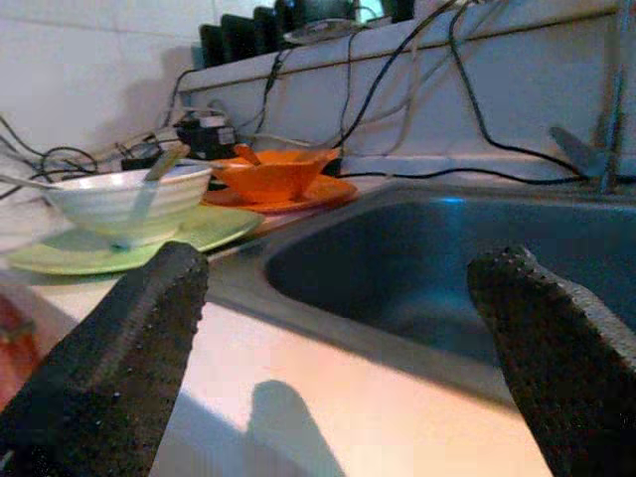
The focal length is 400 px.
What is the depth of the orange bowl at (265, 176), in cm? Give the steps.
Physical span ≈ 13.0 cm
Opposite edges: (218, 177), (317, 175)
Apparent span = √((317 - 218)² + (177 - 175)²) = 99 px
Depth = focal length × physical span / apparent span = 400 × 13.0 / 99 = 52.5 cm
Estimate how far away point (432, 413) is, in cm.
15.2
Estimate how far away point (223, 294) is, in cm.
27.9
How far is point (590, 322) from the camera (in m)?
0.066
